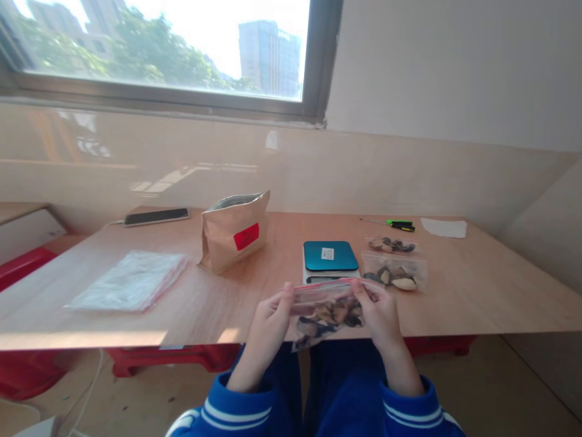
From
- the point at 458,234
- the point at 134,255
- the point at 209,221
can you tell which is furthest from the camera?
the point at 458,234

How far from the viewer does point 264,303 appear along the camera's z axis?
11.32 inches

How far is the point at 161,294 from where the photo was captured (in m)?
0.446

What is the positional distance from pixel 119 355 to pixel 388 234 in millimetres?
980

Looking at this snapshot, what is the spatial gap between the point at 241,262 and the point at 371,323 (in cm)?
34.8

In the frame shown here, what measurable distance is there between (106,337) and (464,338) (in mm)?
1273

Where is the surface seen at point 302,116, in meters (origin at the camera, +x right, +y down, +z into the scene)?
(0.034, -0.374, 0.563)

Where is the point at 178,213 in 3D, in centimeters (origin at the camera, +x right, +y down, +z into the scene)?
(-36.0, -2.2, 73.0)

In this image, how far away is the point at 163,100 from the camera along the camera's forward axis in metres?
0.579

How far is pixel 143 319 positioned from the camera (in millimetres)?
404

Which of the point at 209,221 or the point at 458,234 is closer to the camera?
the point at 209,221

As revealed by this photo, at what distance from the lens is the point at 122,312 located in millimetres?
407

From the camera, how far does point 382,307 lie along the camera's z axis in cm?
28.5

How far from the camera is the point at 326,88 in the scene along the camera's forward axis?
0.515 m

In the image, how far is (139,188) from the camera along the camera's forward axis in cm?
240.2

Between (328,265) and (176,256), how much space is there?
366mm

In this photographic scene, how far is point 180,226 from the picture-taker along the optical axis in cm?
67.4

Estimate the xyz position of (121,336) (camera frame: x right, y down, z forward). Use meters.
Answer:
(-0.270, 0.253, 0.382)

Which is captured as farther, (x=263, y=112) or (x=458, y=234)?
(x=458, y=234)

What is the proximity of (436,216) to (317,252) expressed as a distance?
1.734 feet

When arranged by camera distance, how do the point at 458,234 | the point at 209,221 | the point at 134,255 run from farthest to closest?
the point at 458,234 → the point at 134,255 → the point at 209,221

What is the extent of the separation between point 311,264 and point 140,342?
33.2 centimetres
